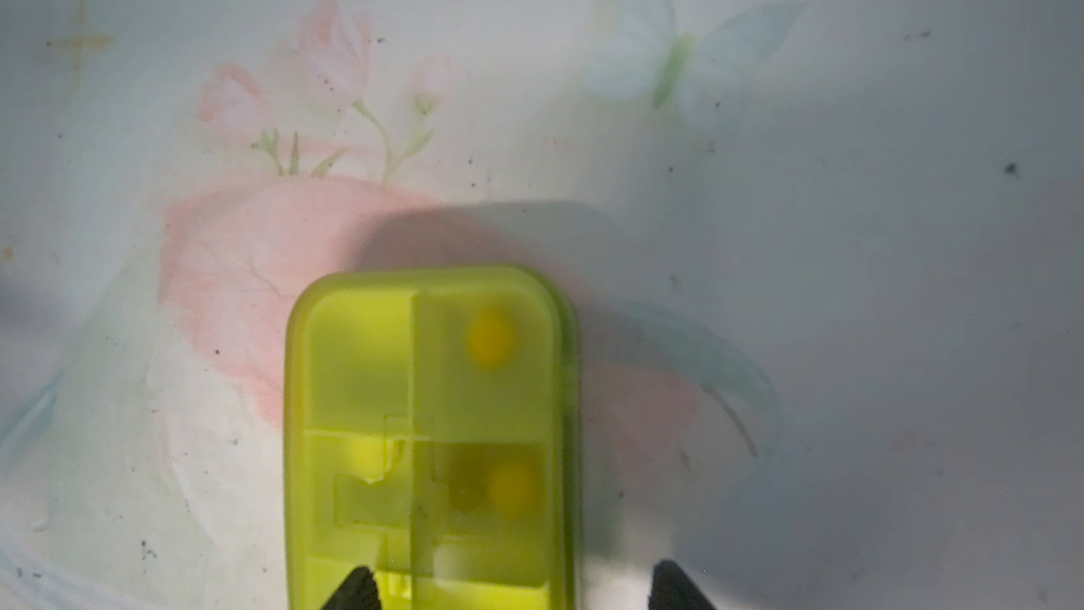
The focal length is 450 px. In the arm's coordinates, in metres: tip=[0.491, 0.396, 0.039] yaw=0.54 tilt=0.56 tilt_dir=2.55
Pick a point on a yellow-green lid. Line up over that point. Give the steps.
Yellow-green lid: at (417, 491)
Where the gripper would land: (507, 580)
Error right in the image ≈ -0.021 m
Error up in the image ≈ 0.016 m
Image right, in the arm's axes = (cos(yaw), sin(yaw)) = (cos(0.54), sin(0.54)) = (0.858, 0.514)
Image up, in the arm's axes = (-sin(yaw), cos(yaw)) = (-0.514, 0.858)
Move = error right · image right + error up · image up = -0.021 · (0.858, 0.514) + 0.016 · (-0.514, 0.858) = (-0.026, 0.003) m
New position = tip + move = (0.491, 0.396) + (-0.026, 0.003) = (0.465, 0.399) m
Length of the move = √((-0.026)² + 0.003²) = 0.026 m
Lined up already (within 0.02 m)? 0.026 ≥ 0.02, so no
